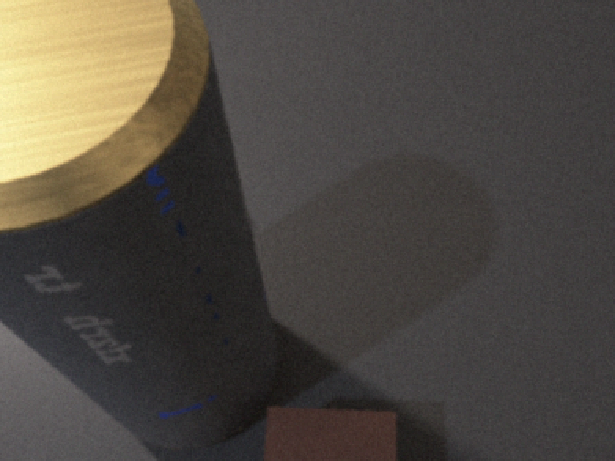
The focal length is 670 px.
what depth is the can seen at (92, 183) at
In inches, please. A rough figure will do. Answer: 3
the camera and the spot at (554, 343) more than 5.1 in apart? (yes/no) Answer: Yes.
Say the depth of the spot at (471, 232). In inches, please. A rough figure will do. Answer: 9
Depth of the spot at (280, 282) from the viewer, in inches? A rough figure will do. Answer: 9
